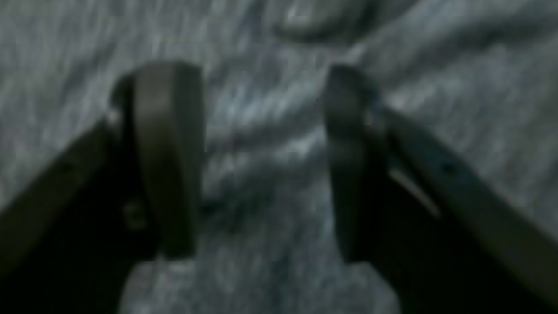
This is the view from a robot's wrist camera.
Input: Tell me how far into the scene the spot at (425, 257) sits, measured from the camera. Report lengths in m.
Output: about 0.078 m
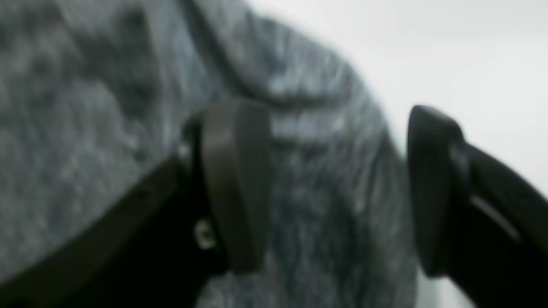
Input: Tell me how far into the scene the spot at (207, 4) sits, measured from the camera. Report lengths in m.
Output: about 0.132 m
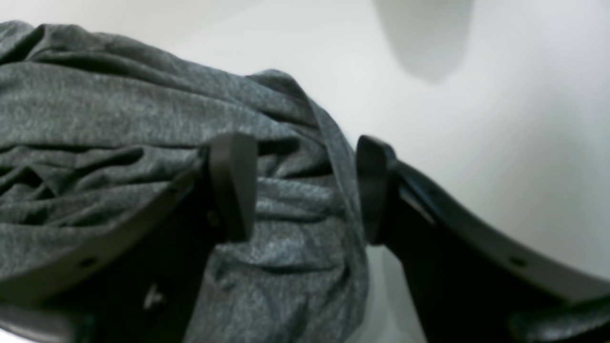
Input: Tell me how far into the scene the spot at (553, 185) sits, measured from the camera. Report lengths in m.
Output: about 0.205 m
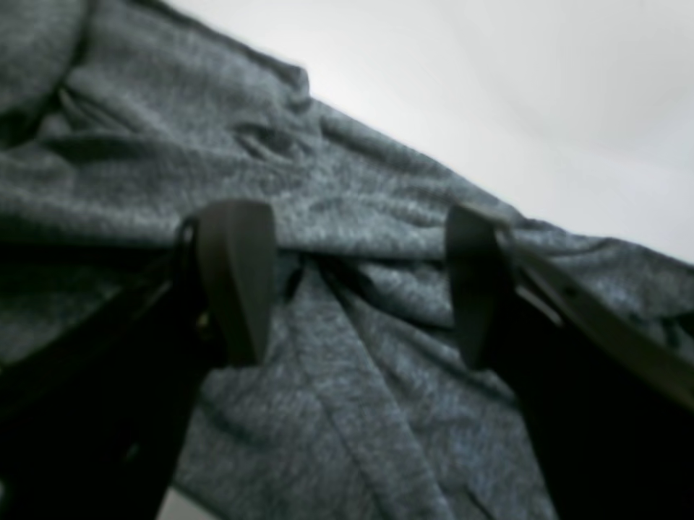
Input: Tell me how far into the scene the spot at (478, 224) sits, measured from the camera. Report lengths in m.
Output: about 0.090 m
